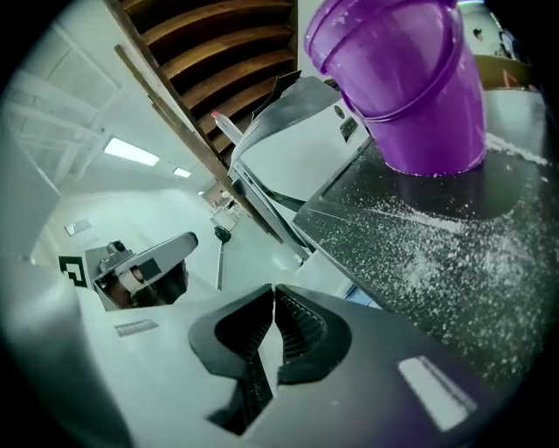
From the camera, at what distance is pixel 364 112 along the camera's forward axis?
3.93 inches

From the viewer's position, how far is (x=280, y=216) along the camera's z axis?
0.61m

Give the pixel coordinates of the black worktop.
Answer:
(454, 254)

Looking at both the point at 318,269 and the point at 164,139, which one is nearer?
the point at 318,269

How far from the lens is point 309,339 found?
0.06 m

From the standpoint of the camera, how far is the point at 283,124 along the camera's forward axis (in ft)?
1.01

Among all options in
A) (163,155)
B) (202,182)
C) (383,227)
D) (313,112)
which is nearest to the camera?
(383,227)

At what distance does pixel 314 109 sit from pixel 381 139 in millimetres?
298

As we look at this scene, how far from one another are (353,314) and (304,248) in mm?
669

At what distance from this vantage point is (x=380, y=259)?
75 millimetres

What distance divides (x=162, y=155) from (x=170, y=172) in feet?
3.56

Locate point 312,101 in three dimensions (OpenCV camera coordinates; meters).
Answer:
(0.102, -0.347, 0.302)

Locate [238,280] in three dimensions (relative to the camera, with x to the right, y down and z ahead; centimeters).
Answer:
(-60.4, 93.0, 189.1)

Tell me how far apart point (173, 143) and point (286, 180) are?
3196mm

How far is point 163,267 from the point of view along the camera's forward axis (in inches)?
4.57

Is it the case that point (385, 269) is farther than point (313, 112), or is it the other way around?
point (313, 112)

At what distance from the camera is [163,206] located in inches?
88.71

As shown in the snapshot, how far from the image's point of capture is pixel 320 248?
122mm
